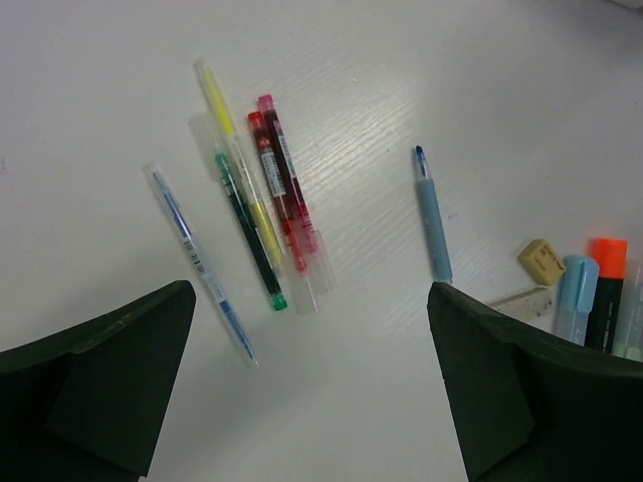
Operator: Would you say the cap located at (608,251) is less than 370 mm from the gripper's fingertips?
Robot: Yes.
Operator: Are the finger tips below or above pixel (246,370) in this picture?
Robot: Above.
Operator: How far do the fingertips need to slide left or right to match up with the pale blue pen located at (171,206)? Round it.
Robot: 9 cm to the left.
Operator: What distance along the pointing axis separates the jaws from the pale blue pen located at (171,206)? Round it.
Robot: Around 10 cm.
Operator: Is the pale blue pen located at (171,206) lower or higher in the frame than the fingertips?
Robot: Higher.
